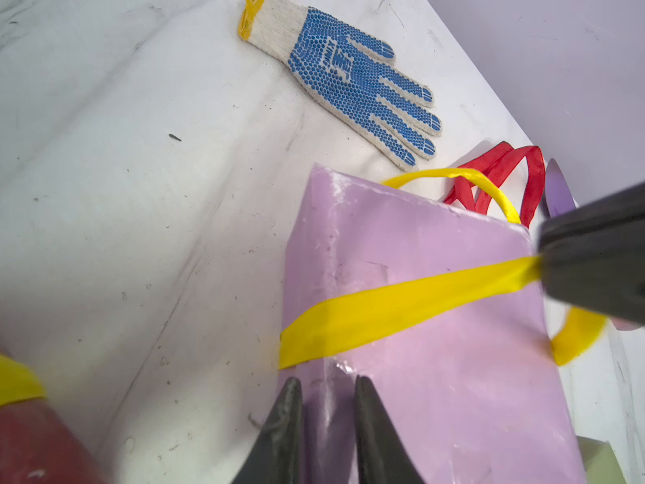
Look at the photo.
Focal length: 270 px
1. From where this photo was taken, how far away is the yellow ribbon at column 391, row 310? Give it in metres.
0.090 metres
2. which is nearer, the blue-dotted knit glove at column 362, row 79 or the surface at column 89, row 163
the surface at column 89, row 163
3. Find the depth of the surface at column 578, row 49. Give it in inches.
14.5 inches
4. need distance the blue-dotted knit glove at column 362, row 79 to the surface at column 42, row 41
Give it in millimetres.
237 millimetres
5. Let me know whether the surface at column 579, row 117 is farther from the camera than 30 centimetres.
yes
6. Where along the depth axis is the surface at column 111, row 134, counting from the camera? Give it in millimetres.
167 millimetres
